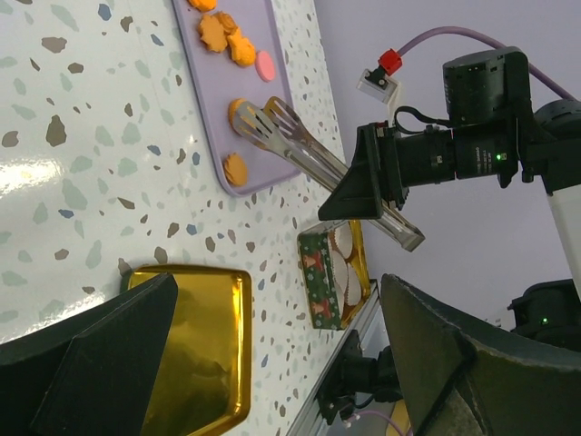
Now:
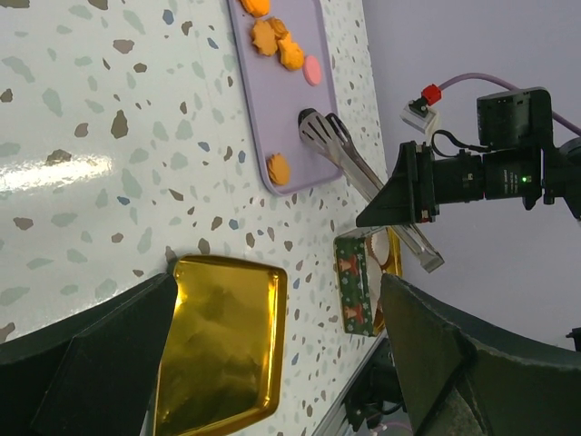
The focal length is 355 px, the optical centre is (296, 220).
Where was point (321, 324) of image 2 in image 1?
[289, 323]
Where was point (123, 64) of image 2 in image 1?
[55, 65]
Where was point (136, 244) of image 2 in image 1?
[84, 260]
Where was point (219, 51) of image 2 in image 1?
[164, 48]
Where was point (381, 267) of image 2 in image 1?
[346, 260]
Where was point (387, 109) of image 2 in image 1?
[343, 103]
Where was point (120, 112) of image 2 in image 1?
[55, 117]
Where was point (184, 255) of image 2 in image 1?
[140, 266]
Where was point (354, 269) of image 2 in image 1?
[319, 264]
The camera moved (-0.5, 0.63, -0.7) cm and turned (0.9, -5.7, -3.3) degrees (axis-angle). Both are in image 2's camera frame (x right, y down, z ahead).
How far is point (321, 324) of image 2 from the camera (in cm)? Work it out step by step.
In image 1: (289, 323)
Lens distortion: small
Without the rotation = (289, 323) rotated by (-0.9, 5.7, 3.3) degrees = (318, 330)
Parallax in y = 330 - 324 = 6 px, too small to triangulate
Estimated depth ≈ 54.6 cm
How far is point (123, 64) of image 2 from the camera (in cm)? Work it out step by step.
In image 1: (55, 65)
Lens distortion: small
Without the rotation = (55, 65) rotated by (-0.9, 5.7, 3.3) degrees = (113, 69)
Parallax in x = 113 - 123 = -10 px
Pixels from centre = 113 - 296 = -183 px
Depth = (focal length * move right - pixels from centre * move ahead) / parallax = (355 * (-0.5) - (-183) * (-0.7)) / (-10) = (-177.5 - 128.1) / (-10) = -305.6 / (-10) = 30.6 cm
